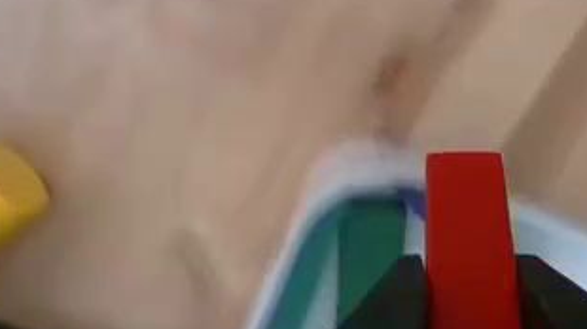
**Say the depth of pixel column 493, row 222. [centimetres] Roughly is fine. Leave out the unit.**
10

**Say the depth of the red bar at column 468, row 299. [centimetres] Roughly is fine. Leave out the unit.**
9

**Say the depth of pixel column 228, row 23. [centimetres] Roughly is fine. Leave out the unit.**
22

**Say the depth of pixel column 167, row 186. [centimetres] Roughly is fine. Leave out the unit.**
24

